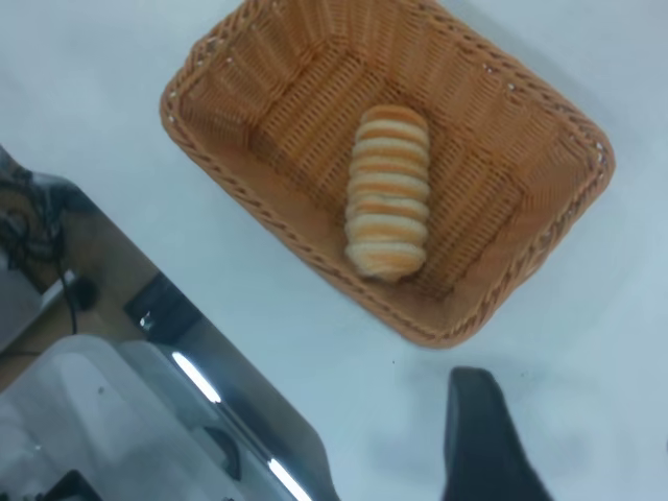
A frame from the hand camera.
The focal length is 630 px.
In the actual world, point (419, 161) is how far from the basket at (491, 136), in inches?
Approx. 2.8 inches

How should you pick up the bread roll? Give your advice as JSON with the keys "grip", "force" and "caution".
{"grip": "across its narrow width, near the middle", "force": "gentle", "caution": "avoid squashing it or catching the basket"}

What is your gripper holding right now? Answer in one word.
Nothing

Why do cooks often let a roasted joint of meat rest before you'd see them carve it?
So it keeps more of its juices

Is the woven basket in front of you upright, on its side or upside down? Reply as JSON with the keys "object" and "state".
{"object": "woven basket", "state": "upright"}

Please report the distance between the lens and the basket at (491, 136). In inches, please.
Approx. 20.1 inches

